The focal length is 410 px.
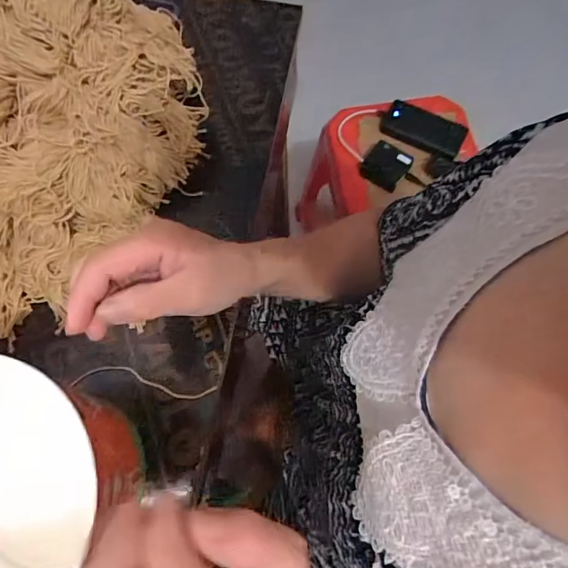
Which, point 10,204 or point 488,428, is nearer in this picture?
point 488,428

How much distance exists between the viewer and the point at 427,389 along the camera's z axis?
0.245m

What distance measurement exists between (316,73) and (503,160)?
59.1cm

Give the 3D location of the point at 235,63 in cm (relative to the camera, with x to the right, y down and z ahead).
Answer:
(-5.5, -25.2, 47.1)

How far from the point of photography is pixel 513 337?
0.219 metres

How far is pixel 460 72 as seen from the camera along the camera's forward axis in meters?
0.867

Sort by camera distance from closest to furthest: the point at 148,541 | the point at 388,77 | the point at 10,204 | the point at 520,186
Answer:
the point at 148,541, the point at 520,186, the point at 10,204, the point at 388,77

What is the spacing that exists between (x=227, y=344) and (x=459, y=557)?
23.4 centimetres

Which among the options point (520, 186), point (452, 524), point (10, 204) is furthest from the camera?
point (10, 204)

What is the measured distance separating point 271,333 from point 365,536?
0.418m

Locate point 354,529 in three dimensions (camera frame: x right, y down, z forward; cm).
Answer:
(4.6, 16.0, 27.0)

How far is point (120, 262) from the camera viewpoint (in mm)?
248

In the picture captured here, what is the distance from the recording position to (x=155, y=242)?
0.253 meters

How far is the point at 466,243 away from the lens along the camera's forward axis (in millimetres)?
266

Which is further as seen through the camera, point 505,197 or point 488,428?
point 505,197

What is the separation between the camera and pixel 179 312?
0.883 feet

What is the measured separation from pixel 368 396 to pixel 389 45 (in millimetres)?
704

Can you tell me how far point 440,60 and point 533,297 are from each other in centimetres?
77.9

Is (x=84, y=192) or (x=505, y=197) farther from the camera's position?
(x=84, y=192)

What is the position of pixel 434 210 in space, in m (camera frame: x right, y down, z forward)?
(0.118, -0.058, 0.323)

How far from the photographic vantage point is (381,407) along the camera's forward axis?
27.9 centimetres

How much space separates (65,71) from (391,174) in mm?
584

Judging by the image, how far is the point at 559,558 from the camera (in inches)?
6.70
